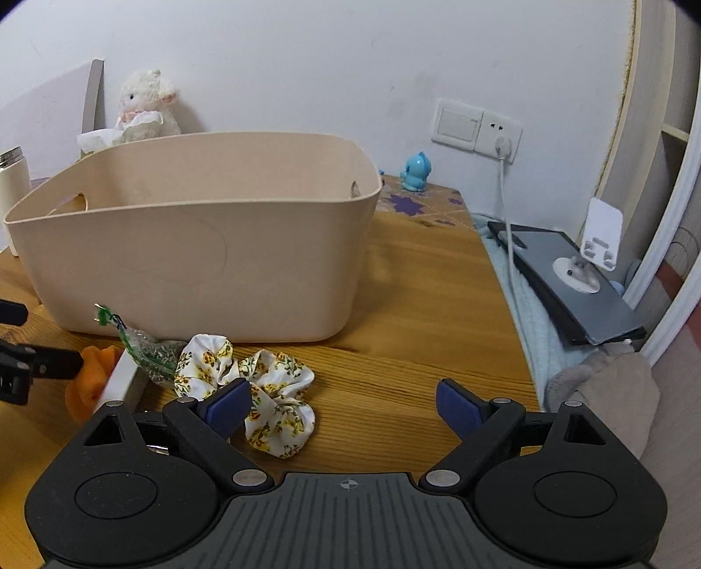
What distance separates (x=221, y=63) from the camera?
1.574 feet

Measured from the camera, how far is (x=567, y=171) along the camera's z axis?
1.741 feet

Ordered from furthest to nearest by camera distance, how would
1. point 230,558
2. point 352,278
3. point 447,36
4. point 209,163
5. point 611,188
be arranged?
point 611,188 > point 447,36 > point 209,163 > point 352,278 > point 230,558

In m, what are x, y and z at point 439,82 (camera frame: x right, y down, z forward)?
(0.168, -0.410, 0.477)

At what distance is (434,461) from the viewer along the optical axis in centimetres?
18.0

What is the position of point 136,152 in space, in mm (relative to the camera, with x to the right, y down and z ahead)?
(-238, -175, 283)

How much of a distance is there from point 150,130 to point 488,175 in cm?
66.5

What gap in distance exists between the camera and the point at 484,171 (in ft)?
1.879

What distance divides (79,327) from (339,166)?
28.5 cm

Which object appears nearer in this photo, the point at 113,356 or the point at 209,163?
the point at 113,356

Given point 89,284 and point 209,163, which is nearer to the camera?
point 89,284

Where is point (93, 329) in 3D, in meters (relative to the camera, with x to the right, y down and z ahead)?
(-0.202, 0.018, 0.203)

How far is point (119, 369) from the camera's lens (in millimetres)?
165

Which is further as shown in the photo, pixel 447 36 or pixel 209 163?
pixel 447 36

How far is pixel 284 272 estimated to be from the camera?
7.32 inches

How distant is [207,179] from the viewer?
1.056 ft

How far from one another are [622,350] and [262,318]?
502mm

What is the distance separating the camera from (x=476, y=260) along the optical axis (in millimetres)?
380

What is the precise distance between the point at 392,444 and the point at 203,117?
0.695 metres

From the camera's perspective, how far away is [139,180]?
0.304 metres

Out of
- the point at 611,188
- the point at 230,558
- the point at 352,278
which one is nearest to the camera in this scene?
the point at 230,558

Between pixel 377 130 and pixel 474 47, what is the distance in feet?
0.848

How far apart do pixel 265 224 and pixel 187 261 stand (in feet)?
0.170
